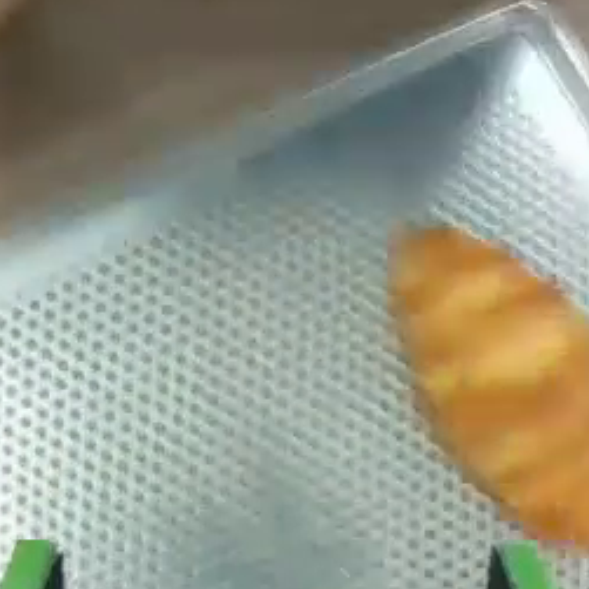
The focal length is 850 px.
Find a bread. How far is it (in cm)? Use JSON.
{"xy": [510, 381], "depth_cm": 29.2}
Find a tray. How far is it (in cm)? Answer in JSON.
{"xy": [181, 432], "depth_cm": 33.5}
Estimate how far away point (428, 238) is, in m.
0.322
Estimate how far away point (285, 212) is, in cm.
34.7
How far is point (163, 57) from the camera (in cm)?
35.5
